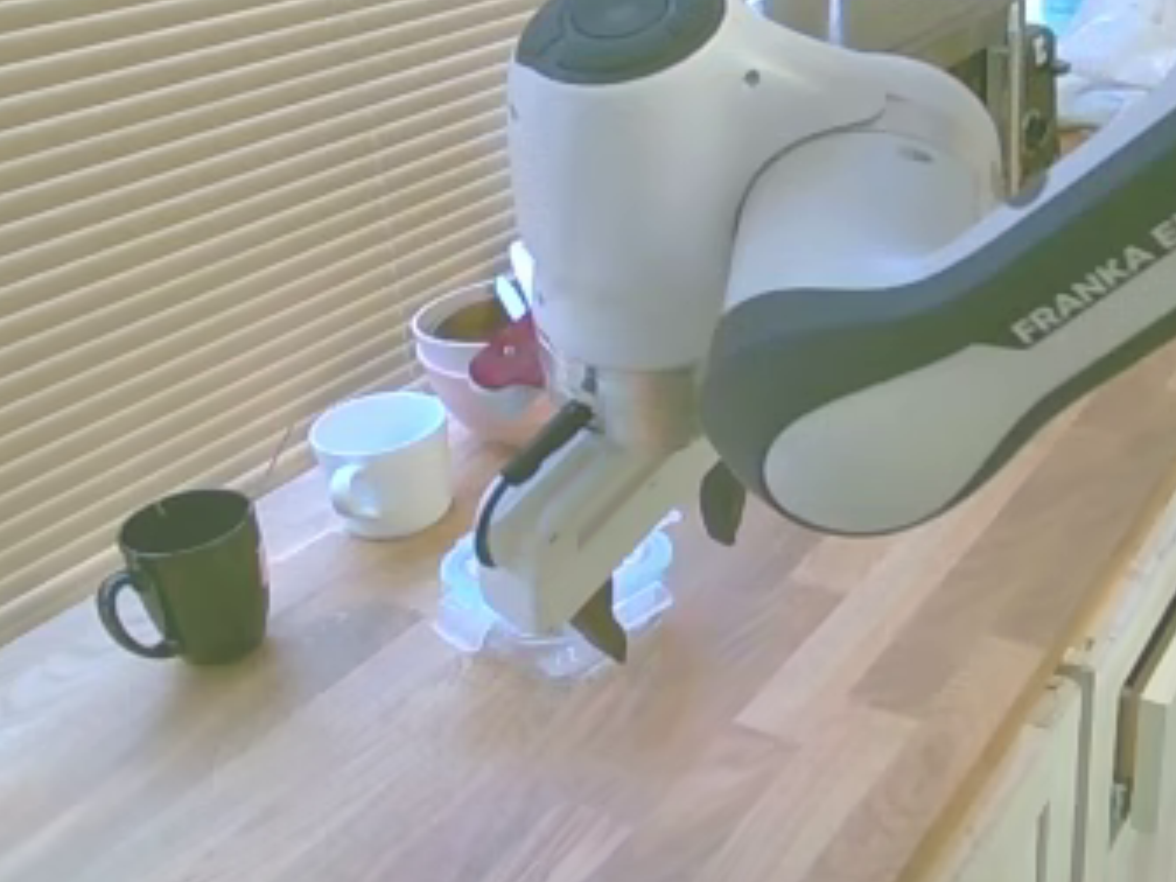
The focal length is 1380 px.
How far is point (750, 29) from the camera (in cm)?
46.2
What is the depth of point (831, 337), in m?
0.410
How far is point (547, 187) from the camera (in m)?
0.472
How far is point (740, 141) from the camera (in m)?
0.469
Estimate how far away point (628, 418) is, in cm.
55.1
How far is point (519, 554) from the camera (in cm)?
55.6
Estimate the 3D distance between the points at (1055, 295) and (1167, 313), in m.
0.035
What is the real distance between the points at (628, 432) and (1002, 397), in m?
0.193
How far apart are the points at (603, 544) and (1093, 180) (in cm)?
29.9
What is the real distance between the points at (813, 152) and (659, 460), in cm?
18.5
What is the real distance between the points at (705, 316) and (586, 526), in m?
0.116
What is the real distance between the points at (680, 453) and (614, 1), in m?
0.219
